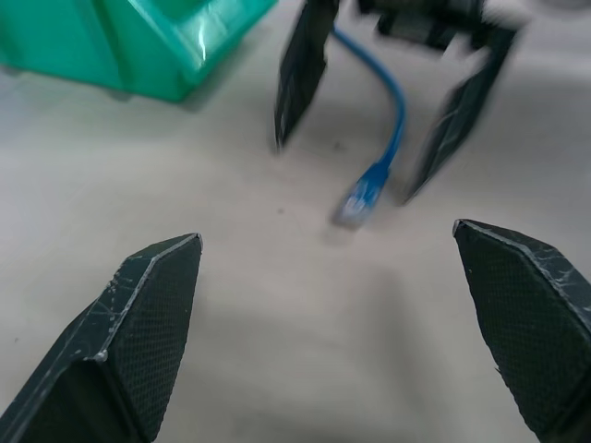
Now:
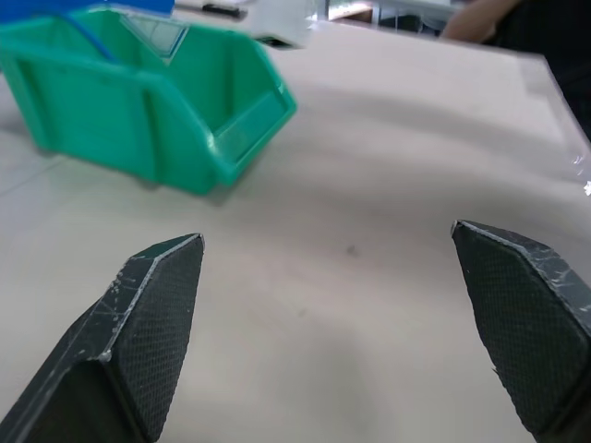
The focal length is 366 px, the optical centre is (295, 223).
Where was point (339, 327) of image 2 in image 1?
[318, 228]
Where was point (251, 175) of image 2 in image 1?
[229, 78]
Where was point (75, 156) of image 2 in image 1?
[39, 73]
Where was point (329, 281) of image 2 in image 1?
[310, 182]
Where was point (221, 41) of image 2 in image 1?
out of view
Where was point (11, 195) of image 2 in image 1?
out of view
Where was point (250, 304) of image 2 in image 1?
[224, 210]
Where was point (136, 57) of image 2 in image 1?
out of view
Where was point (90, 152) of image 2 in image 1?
[53, 66]
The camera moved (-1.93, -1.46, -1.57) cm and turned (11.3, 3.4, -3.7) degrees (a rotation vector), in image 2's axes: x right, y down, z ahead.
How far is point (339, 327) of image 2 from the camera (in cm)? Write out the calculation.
Match in image 1: (318, 228)
Lens distortion: small
Corrected for the turn = (318, 228) rotated by (-11.3, -3.4, 3.7) degrees = (294, 302)
Parallax in x = 294 - 339 = -45 px
Pixels from centre = 294 - 295 = -1 px
Depth = (focal length · move right - pixels from centre · move ahead) / parallax = (366 · (-1.93) - (-1) · (-1.57)) / (-45) = (-706.38 - 1.57) / (-45) = -707.95 / (-45) = 15.7 cm
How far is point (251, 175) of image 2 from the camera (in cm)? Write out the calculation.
Match in image 1: (229, 78)
Lens distortion: small
Corrected for the turn = (229, 78) rotated by (-11.3, -3.4, 3.7) degrees = (218, 151)
Parallax in x = 218 - 251 = -33 px
Pixels from centre = 218 - 295 = -77 px
Depth = (focal length · move right - pixels from centre · move ahead) / parallax = (366 · (-1.93) - (-77) · (-1.57)) / (-33) = (-706.38 - 120.89) / (-33) = -827.27 / (-33) = 25.1 cm
